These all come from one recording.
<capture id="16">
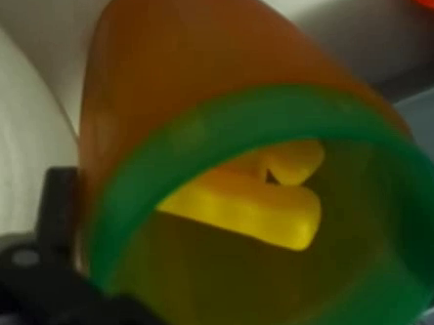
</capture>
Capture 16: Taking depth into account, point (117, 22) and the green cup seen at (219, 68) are 6 cm apart.
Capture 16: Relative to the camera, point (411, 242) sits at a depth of 16 cm.
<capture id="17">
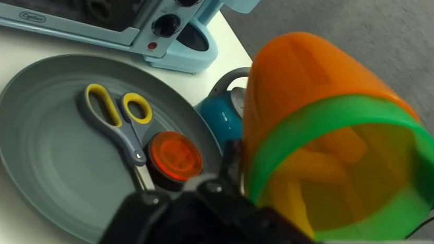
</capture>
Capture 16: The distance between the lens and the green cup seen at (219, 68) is 14 cm.
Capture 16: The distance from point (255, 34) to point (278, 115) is 3 cm.
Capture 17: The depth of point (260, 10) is 122 cm.
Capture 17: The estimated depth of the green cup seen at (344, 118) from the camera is 12 cm.
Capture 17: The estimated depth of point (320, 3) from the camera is 108 cm.
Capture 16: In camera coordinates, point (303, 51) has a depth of 15 cm.
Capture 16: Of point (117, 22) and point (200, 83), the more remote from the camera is point (117, 22).
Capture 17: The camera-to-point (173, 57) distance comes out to 56 cm.
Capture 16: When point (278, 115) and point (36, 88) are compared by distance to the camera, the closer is point (278, 115).
